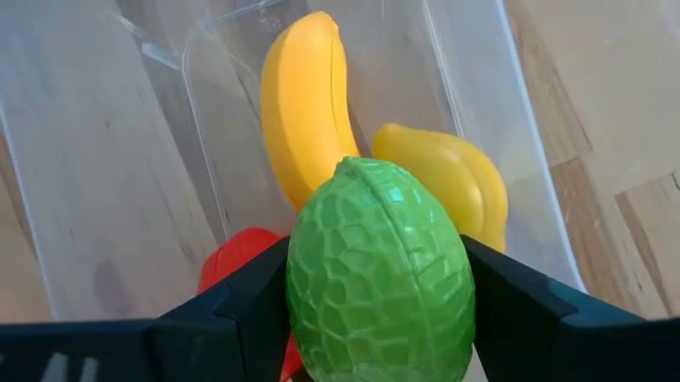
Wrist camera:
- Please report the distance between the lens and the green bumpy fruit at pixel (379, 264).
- Approximately 72 millimeters.
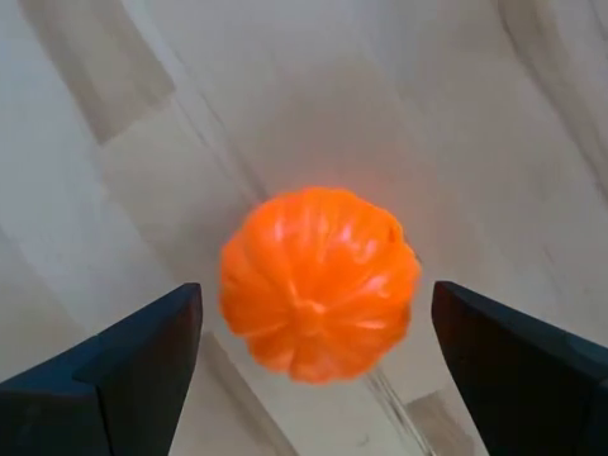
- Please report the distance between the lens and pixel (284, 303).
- Approximately 94 millimeters.
